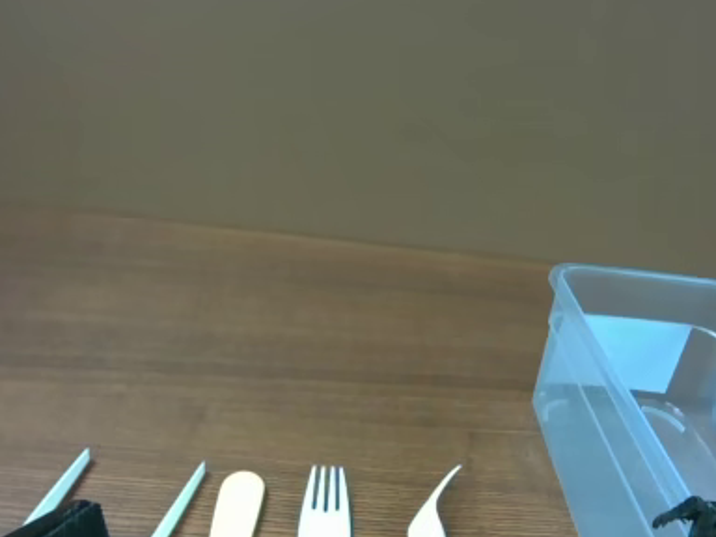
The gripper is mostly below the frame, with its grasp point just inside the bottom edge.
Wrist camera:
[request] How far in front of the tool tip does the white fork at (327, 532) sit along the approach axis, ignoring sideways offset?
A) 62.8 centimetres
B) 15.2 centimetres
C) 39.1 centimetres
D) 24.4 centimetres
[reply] B
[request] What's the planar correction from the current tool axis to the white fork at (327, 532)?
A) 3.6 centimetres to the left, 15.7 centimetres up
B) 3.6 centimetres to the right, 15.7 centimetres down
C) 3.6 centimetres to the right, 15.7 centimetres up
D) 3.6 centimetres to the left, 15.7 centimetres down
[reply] D
